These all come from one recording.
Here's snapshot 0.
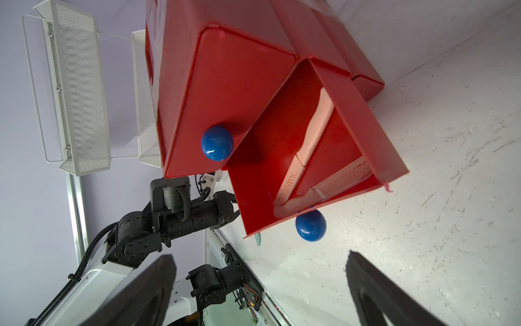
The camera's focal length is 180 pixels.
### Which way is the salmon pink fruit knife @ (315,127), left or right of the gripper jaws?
Right

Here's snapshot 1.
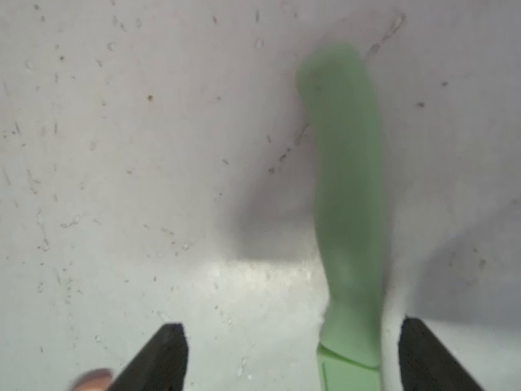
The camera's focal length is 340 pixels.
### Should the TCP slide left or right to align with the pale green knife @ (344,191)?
Right

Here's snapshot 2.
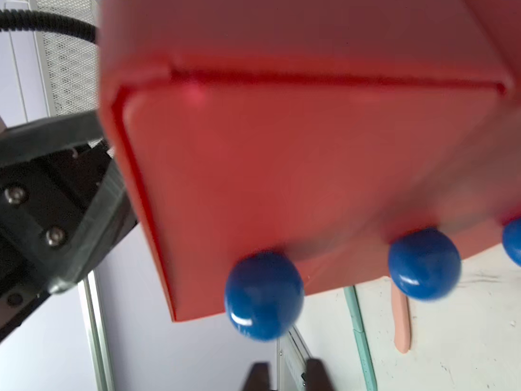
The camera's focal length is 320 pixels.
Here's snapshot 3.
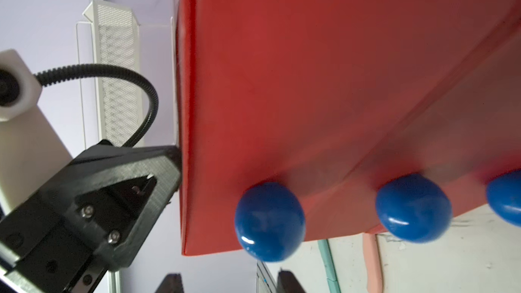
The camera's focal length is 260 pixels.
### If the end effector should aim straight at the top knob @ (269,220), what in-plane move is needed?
Right: 0.7 in, then up: 0.6 in

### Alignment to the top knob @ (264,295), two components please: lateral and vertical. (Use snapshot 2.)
Left: 0.3 in, then up: 0.3 in

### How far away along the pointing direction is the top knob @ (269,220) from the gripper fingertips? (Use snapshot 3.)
Approximately 0.6 in

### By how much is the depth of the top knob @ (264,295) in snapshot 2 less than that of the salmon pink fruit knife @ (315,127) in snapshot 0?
3.4 in

